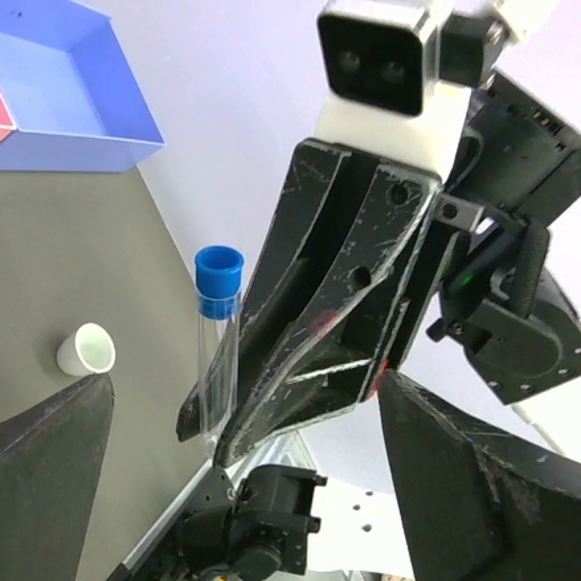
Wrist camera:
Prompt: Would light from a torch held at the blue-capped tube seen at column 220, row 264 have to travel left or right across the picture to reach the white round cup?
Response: Left

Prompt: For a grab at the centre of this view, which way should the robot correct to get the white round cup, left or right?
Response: Left

